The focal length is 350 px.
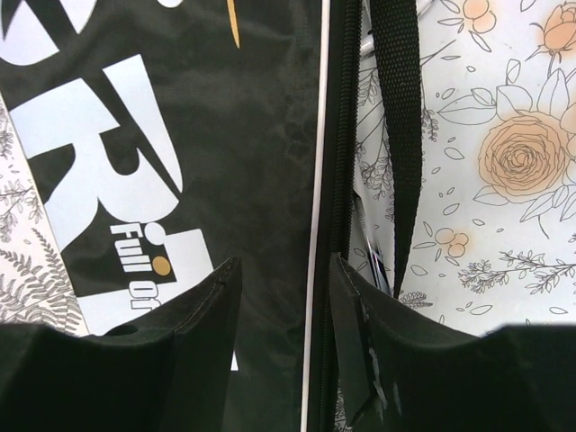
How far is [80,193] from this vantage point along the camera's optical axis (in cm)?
20.0

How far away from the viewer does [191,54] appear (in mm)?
159

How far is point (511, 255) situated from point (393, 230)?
0.059 meters

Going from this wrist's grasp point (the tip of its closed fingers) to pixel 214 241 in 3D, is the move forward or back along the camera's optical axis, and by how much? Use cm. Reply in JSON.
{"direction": "forward", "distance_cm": 3.6}

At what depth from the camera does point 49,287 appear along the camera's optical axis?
9.58 inches

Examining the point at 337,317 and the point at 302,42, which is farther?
the point at 302,42

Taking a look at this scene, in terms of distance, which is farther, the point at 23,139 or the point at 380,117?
the point at 23,139

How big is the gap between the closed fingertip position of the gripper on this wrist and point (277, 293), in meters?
0.034

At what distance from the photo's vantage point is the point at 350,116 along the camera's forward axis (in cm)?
14.8

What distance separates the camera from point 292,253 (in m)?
0.170

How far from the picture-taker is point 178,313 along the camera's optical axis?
0.086 m

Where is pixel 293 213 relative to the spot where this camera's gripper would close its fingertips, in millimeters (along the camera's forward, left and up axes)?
(18, -4, 22)

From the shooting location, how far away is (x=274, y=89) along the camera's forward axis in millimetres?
154

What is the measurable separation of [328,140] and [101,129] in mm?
121

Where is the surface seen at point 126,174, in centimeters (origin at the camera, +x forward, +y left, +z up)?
(18.8, 8.6, 2.4)

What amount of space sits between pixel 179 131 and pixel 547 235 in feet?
0.616

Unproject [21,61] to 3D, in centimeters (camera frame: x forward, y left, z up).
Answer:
(18.8, 14.3, 8.5)

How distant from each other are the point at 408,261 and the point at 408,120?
7.4 cm

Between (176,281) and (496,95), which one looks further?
(176,281)

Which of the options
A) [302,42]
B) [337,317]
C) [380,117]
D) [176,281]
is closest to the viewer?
[337,317]

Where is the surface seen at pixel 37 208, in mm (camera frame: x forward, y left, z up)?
(231, 166, 8)

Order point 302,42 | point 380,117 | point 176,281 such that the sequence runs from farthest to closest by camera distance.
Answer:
1. point 176,281
2. point 380,117
3. point 302,42

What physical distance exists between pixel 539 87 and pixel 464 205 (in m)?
0.062

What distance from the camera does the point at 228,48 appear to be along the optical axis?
0.154 metres

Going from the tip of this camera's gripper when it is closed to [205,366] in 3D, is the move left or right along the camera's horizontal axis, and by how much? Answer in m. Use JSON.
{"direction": "left", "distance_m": 0.019}

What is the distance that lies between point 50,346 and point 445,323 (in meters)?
0.196

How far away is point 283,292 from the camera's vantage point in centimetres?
17.7
